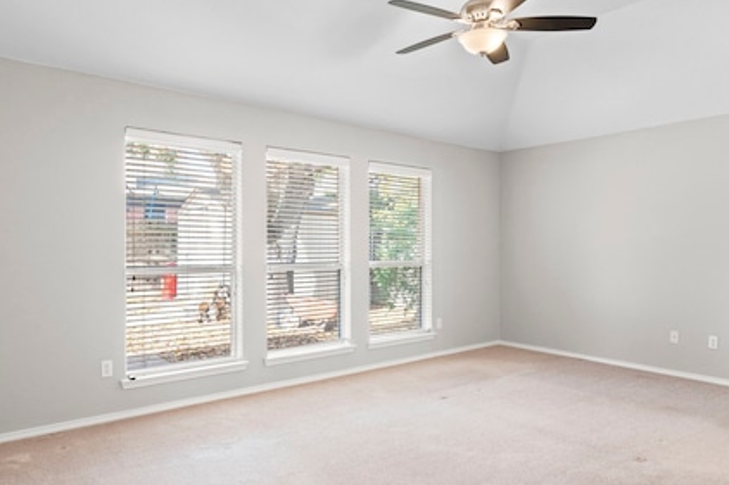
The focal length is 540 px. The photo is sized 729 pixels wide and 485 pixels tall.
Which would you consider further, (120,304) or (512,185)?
(512,185)

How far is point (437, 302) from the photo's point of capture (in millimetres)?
6295

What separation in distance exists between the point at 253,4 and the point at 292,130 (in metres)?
1.41

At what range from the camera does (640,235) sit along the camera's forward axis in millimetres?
5671

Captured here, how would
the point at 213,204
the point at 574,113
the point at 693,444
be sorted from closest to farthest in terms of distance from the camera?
the point at 693,444
the point at 213,204
the point at 574,113

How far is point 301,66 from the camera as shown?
14.7 feet

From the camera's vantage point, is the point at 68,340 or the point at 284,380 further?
the point at 284,380

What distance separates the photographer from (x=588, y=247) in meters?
6.10

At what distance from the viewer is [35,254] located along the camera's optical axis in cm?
368

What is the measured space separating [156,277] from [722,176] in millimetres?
5116

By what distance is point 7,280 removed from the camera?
357 cm

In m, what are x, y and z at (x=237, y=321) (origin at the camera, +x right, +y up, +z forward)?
(-1.11, -0.69, 4.69)

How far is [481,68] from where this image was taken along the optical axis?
5321mm

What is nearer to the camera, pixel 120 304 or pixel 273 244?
pixel 120 304

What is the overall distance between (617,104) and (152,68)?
173 inches

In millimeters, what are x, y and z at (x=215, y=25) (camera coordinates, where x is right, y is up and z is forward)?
(-1059, 1539, 3825)

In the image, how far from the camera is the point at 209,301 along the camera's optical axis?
457 cm

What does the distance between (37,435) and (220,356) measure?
4.76 feet

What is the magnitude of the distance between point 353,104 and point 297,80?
717 mm

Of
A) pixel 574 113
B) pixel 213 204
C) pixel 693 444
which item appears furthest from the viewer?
pixel 574 113

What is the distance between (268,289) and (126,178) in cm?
154

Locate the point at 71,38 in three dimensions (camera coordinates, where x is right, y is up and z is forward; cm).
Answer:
(-195, 136, 359)

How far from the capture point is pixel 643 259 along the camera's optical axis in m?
5.63
